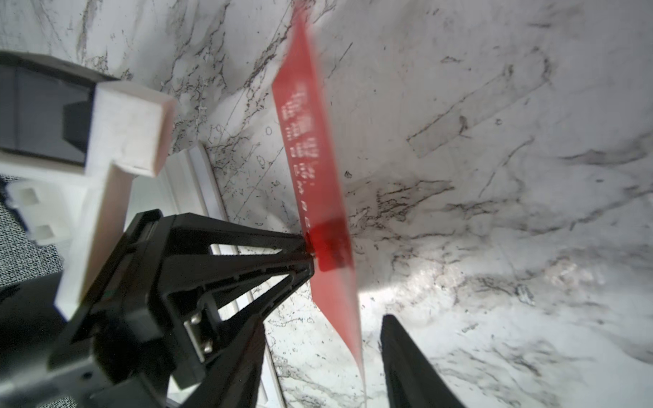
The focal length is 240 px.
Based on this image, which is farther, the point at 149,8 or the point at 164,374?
the point at 149,8

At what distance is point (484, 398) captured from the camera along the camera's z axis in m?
0.13

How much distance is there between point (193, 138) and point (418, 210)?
0.20 meters

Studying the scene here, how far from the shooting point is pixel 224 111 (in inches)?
7.38

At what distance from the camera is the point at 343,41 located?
0.429ft

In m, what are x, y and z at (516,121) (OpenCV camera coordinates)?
(0.081, -0.033, 0.102)

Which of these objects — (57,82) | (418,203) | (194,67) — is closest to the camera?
(57,82)

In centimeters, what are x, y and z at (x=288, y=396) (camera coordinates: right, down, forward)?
(-3.4, 15.9, 21.9)

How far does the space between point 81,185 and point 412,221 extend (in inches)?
5.61

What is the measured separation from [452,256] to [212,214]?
0.633 feet

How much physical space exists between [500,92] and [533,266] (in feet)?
0.24

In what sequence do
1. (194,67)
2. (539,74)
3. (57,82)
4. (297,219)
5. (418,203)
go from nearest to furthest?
(57,82) < (539,74) < (418,203) < (297,219) < (194,67)

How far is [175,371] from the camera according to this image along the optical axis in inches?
4.27

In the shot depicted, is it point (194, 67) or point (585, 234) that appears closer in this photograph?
point (585, 234)

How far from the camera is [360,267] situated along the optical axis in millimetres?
155

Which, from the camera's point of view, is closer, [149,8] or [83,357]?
[83,357]

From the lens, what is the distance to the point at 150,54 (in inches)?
8.83

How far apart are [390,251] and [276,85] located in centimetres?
12.3

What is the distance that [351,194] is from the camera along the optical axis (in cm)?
14.7

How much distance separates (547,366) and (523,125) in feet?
0.34

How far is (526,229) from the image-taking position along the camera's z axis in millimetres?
109

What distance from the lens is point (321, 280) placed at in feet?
0.56

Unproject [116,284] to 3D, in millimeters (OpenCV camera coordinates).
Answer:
(-86, 30, 98)
